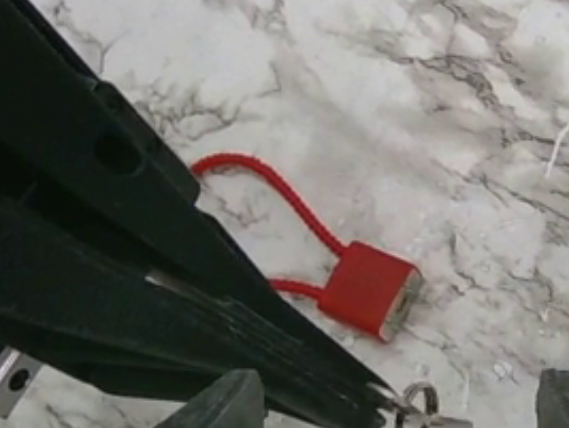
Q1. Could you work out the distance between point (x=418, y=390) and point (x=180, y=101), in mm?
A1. 198 mm

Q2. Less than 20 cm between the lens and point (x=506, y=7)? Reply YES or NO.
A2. NO

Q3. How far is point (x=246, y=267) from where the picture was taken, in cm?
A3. 18.0 cm

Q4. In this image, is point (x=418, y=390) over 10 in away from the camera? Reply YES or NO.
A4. YES

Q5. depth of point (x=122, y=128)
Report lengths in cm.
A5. 17.1 cm

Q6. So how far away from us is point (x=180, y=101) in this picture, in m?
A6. 0.437 m

